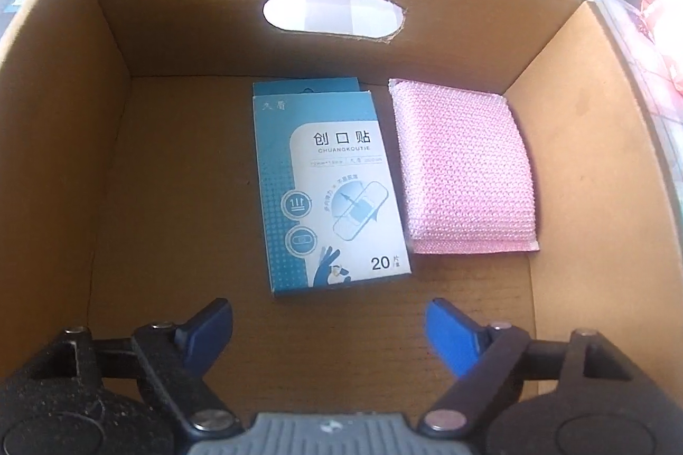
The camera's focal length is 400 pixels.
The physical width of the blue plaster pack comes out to 7 cm.
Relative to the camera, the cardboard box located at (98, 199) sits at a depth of 20 cm.
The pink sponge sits 22 cm from the camera.
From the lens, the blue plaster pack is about 20 cm away.
